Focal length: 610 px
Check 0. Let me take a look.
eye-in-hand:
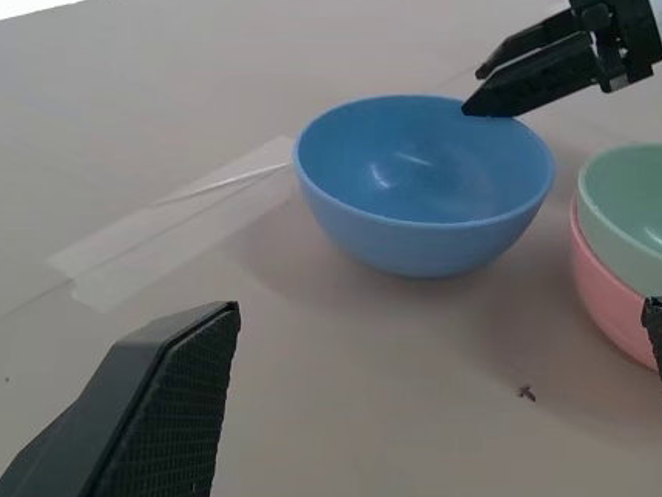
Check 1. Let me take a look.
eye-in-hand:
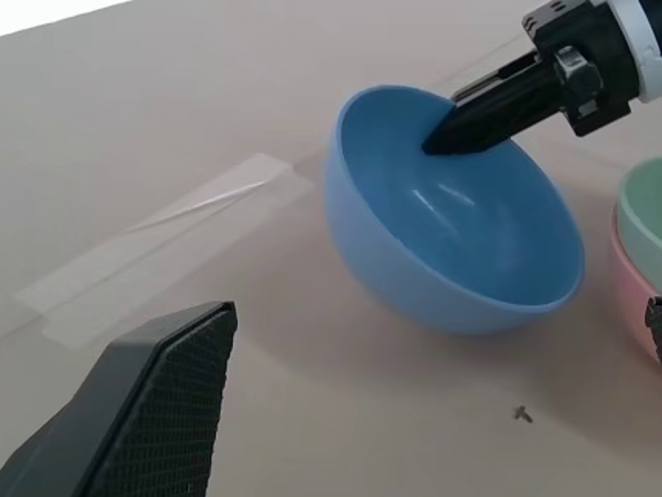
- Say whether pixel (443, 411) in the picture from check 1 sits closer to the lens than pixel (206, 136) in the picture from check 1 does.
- yes
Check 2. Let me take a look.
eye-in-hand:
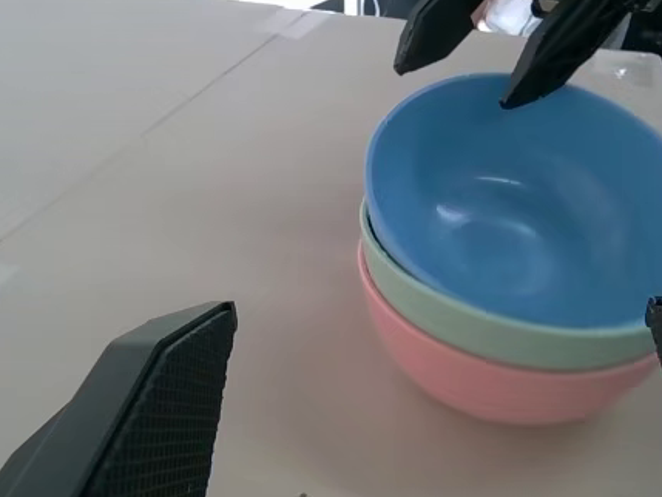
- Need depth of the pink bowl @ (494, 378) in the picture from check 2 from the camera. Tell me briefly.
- 206mm.
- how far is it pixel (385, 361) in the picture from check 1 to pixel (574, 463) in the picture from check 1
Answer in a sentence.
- The distance is about 92mm.
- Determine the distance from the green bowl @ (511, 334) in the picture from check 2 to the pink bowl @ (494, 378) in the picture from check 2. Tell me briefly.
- Just about 24mm.
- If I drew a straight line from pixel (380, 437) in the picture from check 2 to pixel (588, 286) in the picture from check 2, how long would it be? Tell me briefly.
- roughly 114mm
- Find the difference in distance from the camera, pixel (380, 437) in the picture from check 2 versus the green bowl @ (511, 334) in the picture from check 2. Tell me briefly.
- 55mm farther.
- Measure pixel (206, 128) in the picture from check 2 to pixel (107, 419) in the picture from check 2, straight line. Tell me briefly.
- Approximately 425mm.
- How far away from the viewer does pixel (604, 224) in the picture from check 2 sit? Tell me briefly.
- 271mm.
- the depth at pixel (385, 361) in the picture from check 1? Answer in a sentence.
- I'd estimate 277mm.
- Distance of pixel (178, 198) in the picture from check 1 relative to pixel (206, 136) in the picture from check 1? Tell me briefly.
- Estimated: 81mm.
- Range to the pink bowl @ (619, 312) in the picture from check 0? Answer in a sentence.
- I'd say 250mm.
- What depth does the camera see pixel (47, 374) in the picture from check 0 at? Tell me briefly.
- Somewhere near 278mm.
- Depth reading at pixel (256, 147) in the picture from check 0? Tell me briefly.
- 428mm or so.
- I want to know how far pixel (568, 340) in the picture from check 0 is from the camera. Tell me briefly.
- Approximately 277mm.
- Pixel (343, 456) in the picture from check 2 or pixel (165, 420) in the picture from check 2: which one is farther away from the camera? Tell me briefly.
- Pixel (343, 456) in the picture from check 2, by depth.
